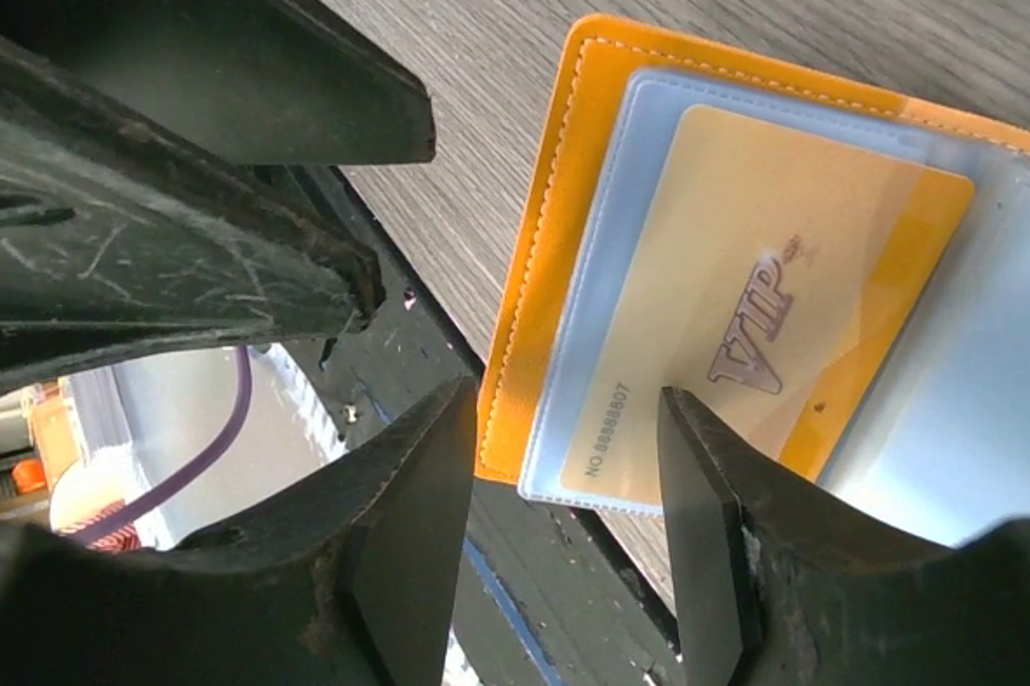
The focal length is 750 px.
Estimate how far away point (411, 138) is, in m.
0.120
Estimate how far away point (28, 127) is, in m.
0.075
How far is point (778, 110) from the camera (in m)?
0.122
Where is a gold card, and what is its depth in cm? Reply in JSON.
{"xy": [799, 228], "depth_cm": 13.2}
